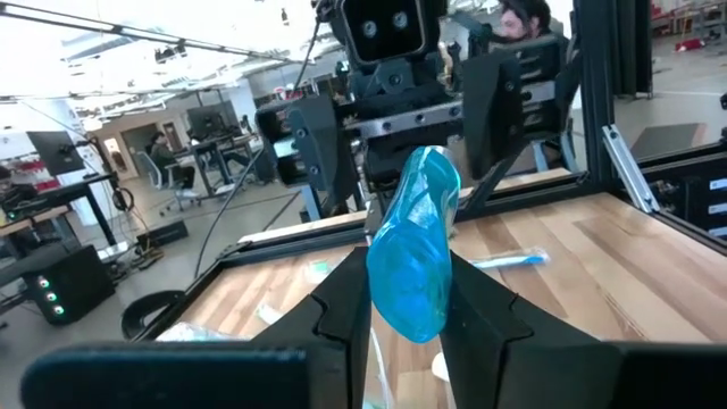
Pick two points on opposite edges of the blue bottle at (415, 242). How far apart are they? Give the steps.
Physical size ≈ 2.0 cm
Endpoints: (374, 239), (448, 246)
Size in the image = √((448 − 374)² + (246 − 239)²) = 74 px
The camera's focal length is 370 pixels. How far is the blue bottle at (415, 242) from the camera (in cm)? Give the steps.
Depth = focal length × physical size / size in the image = 370 × 2.0 / 74 = 10.0 cm
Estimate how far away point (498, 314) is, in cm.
6.7
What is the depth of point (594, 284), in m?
0.406
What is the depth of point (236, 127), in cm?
485.7
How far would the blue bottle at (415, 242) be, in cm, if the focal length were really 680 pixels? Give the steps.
Depth = focal length × physical size / size in the image = 680 × 2.0 / 74 = 18.4 cm
